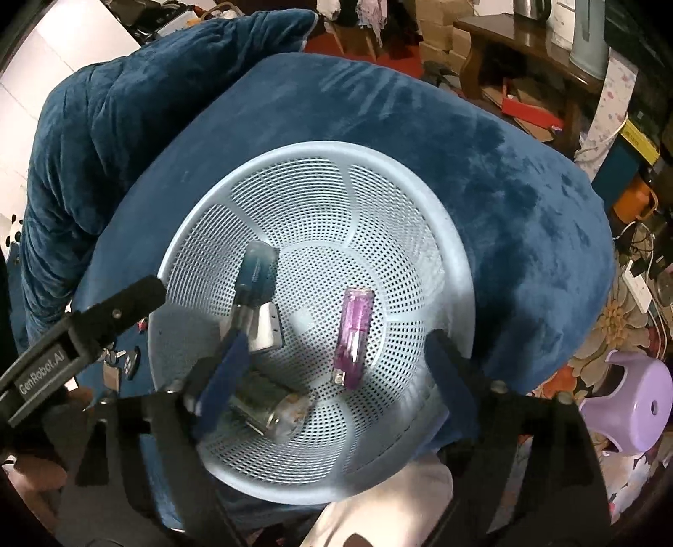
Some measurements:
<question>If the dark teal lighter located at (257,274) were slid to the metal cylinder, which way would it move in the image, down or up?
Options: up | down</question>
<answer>down</answer>
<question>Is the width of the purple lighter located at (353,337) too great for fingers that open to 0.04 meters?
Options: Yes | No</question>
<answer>No</answer>
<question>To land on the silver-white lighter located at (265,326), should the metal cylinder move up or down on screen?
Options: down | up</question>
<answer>up</answer>
